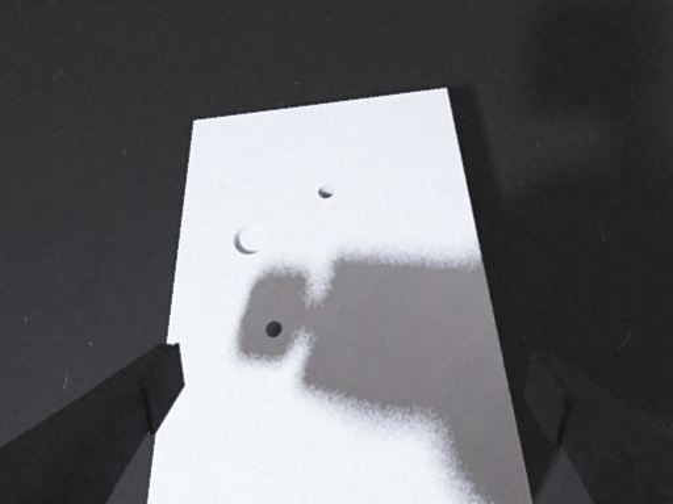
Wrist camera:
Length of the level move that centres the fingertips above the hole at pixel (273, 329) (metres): 0.035 meters
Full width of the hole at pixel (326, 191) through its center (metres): 0.007 meters
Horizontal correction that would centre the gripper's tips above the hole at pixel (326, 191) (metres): 0.075 meters
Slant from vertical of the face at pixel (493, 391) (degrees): 90°
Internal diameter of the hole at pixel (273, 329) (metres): 0.006 meters
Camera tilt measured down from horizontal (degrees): 65°
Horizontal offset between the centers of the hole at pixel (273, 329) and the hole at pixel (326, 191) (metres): 0.058 meters
